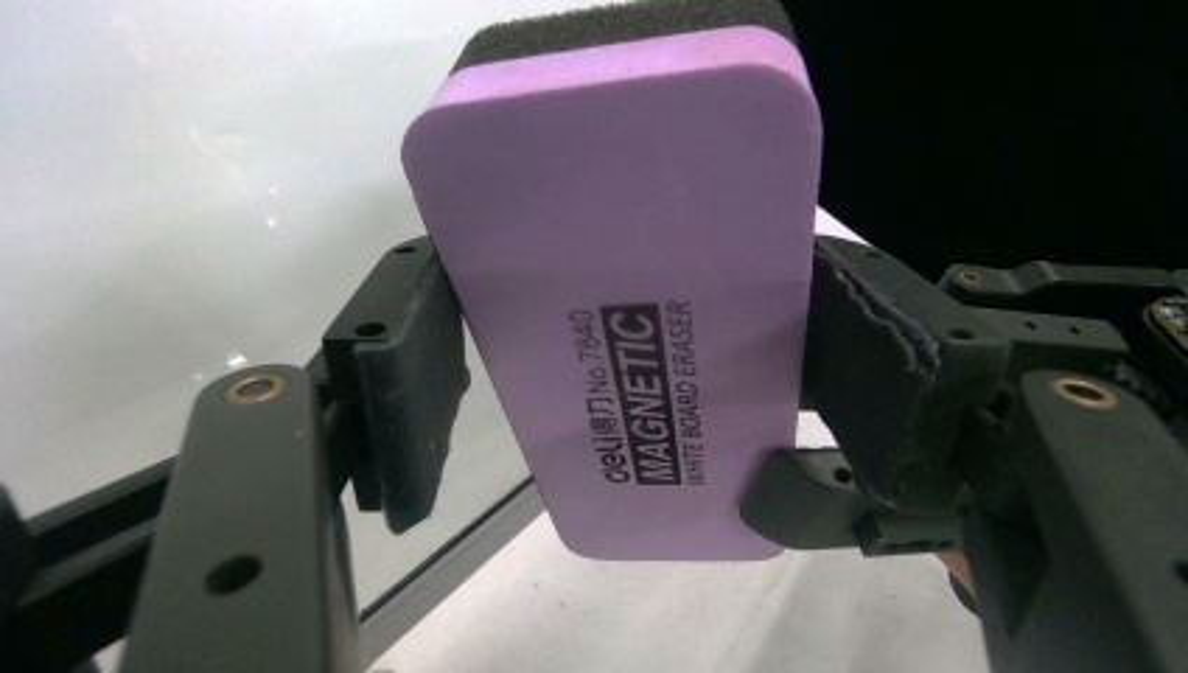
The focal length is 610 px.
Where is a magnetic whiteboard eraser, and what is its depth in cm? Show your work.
Position in the image: (617, 281)
Opposite edges: (452, 280), (808, 280)
Size in the image = 808 − 452 = 356 px
Real size ≈ 5.3 cm
Distance = focal length × real size ÷ size in the image = 610 × 5.3 ÷ 356 = 9.1 cm
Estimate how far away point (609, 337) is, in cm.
9.7
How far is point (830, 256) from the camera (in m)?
0.098
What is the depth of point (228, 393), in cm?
7.5
